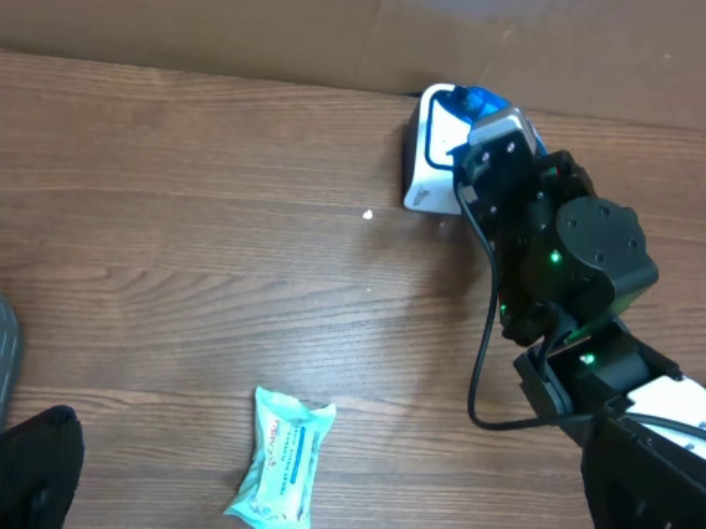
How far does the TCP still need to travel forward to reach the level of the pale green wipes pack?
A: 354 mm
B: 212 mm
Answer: B
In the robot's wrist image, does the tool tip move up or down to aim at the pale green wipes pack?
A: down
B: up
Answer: A
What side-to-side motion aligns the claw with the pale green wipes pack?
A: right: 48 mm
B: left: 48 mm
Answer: B
